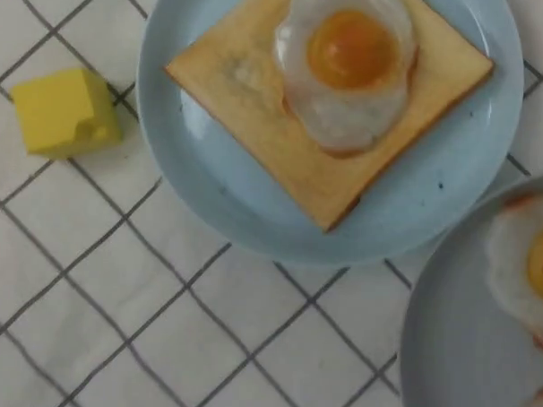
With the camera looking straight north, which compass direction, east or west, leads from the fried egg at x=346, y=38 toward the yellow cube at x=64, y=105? west
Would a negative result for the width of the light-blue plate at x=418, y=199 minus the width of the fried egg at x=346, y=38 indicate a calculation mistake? yes
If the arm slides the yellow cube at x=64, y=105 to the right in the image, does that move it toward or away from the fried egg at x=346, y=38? toward
